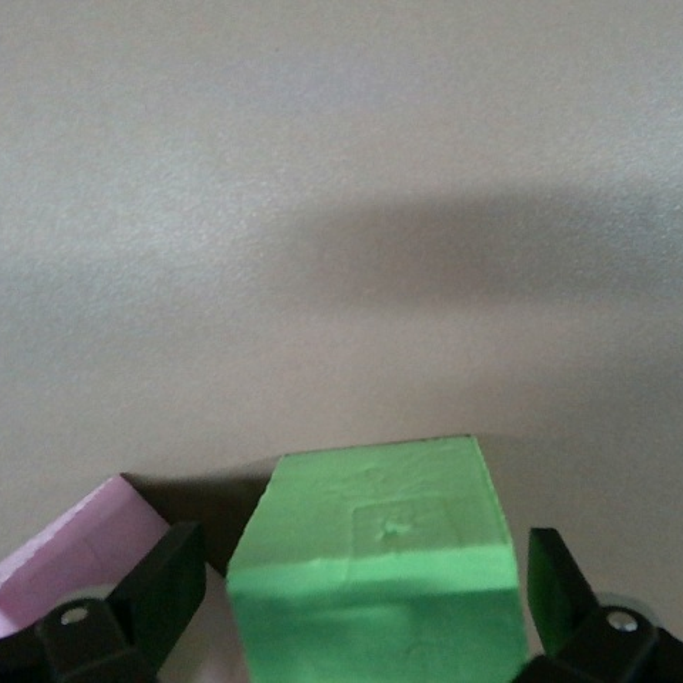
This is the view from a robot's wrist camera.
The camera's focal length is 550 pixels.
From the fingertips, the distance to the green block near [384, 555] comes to 2 inches.
